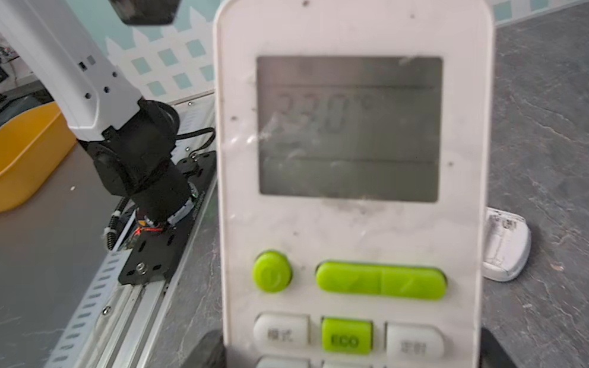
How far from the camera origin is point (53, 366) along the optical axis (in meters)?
0.47

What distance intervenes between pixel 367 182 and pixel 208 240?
439mm

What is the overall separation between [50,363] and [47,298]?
10.0 centimetres

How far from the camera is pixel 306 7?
0.07 meters

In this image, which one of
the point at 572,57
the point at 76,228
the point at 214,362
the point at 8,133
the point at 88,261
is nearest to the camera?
the point at 214,362

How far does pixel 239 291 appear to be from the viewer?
3.60 inches

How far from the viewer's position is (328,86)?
77 millimetres

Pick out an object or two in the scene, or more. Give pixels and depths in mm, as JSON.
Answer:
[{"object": "remote control", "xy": [352, 130], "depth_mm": 78}]

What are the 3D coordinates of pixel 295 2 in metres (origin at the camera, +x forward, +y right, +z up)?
(0.075, 0.000, 0.033)

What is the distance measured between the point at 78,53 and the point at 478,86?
16.39 inches

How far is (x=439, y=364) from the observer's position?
0.08 metres

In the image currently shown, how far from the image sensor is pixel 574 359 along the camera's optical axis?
25.9 centimetres

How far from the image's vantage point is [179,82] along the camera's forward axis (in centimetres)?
80.1

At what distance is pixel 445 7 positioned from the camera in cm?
6.8

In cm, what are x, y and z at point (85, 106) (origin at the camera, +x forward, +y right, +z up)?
(41.6, -20.1, 7.4)

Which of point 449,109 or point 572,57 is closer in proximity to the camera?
point 449,109

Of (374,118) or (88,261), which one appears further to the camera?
(88,261)

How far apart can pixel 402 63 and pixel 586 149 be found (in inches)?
15.10
